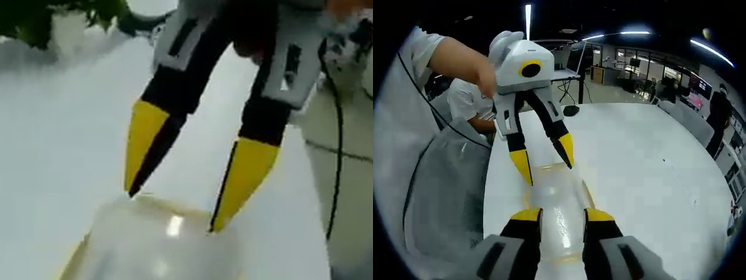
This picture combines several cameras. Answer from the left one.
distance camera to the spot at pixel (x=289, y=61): 15 cm
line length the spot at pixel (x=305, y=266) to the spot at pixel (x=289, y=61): 23 cm
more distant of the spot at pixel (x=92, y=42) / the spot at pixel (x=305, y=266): the spot at pixel (x=92, y=42)
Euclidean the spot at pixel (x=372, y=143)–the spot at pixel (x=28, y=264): 279 cm
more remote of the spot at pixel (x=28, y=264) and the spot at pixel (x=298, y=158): the spot at pixel (x=298, y=158)
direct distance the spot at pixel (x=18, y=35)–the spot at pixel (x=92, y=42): 21 cm
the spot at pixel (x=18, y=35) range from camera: 57 cm
